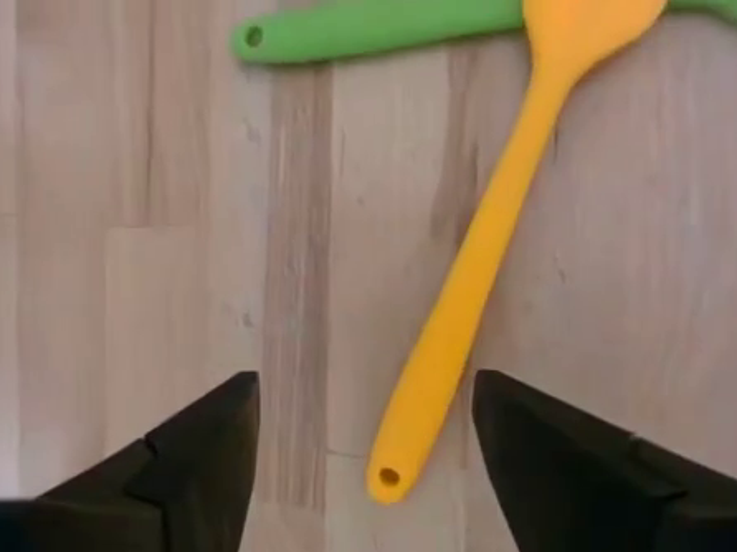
[request] If you stood facing the lens, would the yellow spatula located at (x=580, y=30) be on your right compared to the green spatula located at (x=346, y=27)? Answer in JSON.
[reply] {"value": "no"}
[request] Which way should I push the yellow spatula located at (x=580, y=30) to get it closer to the green spatula located at (x=346, y=27): left or right, from the camera's view? Answer in JSON.
[reply] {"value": "left"}
